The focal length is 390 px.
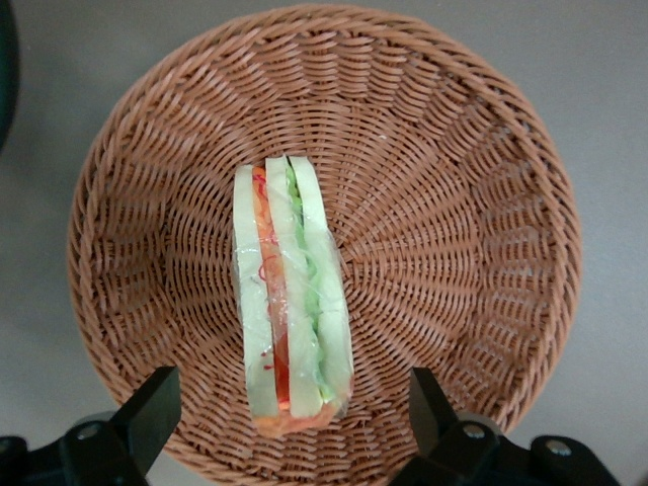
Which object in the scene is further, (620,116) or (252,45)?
(620,116)

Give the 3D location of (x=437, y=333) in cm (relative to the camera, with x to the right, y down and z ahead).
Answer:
(7.6, 5.8, 26.8)

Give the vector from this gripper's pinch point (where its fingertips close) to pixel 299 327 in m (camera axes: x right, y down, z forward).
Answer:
(0.000, -0.017, 0.011)

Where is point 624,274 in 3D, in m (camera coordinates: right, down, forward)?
(0.211, 0.019, 0.276)

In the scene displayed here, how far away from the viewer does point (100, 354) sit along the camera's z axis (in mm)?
232

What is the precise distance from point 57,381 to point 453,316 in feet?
0.98

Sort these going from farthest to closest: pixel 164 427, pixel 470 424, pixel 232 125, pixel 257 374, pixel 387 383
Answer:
pixel 387 383 → pixel 232 125 → pixel 257 374 → pixel 164 427 → pixel 470 424

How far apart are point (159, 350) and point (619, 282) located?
0.32 meters

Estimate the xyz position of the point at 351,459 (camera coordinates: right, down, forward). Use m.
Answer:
(0.017, 0.139, 0.258)

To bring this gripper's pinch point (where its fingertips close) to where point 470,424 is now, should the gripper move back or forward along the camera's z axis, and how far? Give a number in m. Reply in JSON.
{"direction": "back", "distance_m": 0.056}

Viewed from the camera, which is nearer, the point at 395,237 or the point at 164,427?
the point at 164,427

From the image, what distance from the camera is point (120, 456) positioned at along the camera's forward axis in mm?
92

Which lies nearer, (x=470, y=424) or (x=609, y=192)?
(x=470, y=424)

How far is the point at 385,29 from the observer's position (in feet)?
0.66

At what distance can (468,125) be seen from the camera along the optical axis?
0.23 meters

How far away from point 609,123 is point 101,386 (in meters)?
0.41

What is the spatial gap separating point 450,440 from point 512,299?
16.8 cm

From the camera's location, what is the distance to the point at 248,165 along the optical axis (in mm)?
241

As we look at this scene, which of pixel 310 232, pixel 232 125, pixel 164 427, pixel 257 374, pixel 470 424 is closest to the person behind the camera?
pixel 470 424

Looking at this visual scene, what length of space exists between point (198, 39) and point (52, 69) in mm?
130

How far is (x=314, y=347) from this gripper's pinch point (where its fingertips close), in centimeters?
1.4

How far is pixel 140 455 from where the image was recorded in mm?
117

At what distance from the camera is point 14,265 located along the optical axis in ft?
0.93

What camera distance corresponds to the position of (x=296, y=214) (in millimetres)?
214

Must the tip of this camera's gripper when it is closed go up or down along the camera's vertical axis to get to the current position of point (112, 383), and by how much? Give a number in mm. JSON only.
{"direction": "down", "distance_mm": 29}

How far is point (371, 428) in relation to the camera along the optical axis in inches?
10.62

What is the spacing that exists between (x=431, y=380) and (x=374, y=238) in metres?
0.14
